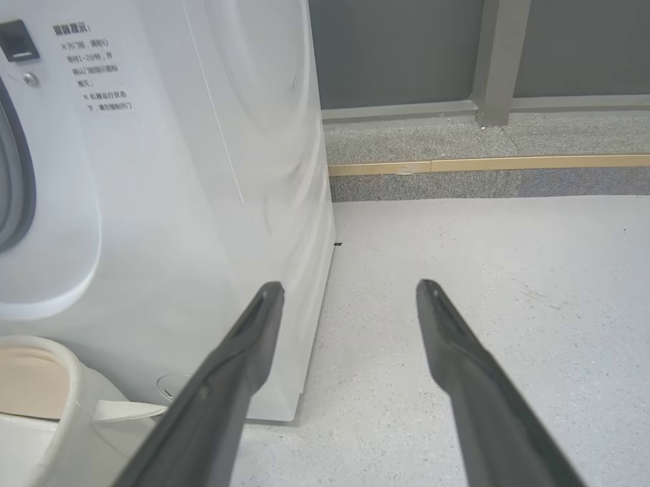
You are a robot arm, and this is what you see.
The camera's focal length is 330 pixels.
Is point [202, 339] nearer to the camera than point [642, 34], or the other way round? point [202, 339]
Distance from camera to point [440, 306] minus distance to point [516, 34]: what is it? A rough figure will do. -71cm
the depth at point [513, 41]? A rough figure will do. 81cm
